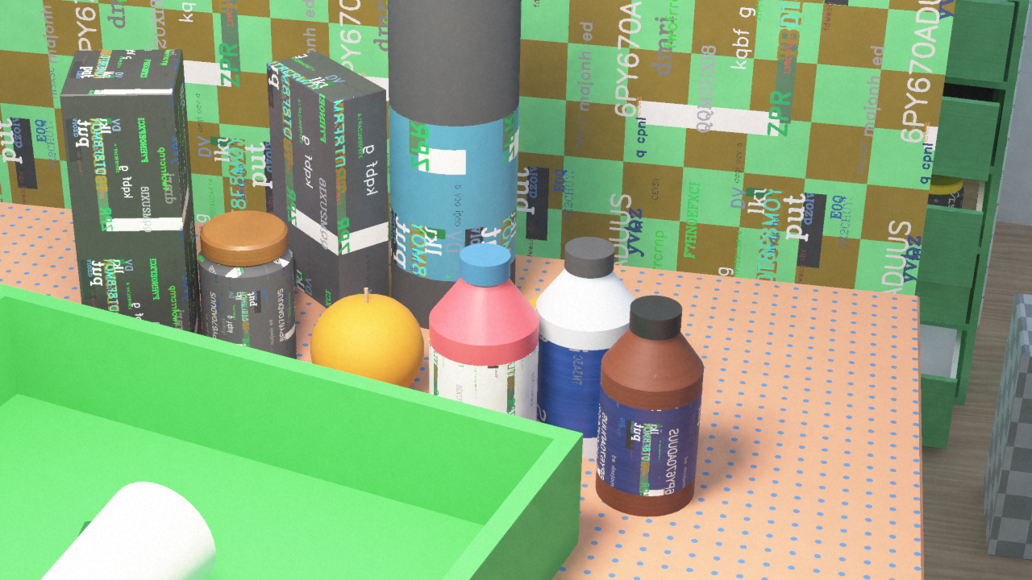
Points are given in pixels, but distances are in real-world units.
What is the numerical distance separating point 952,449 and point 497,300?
1835mm

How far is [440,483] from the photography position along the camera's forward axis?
3.527 feet

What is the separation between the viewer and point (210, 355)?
1.107 metres

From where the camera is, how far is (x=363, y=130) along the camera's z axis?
1239mm

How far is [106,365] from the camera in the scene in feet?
3.765

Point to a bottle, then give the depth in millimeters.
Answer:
(579, 337), 1104 millimeters

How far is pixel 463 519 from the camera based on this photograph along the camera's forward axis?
1.080 metres

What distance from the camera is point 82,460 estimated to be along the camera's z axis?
3.695 ft

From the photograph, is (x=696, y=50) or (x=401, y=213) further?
(x=696, y=50)

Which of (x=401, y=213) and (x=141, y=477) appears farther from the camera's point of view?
(x=401, y=213)

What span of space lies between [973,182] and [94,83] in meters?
1.920

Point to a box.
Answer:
(330, 175)

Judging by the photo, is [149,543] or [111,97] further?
[111,97]

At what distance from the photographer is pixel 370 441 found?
1.084m

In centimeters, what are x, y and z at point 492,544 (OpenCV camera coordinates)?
(-1.2, 13.0, 93.8)

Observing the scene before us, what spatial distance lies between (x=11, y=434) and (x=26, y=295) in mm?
88

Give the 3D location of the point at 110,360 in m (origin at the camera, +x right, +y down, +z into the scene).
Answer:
(-0.251, 0.044, 1.144)

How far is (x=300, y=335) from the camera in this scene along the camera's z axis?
1.272m

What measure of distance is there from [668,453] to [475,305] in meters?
0.142
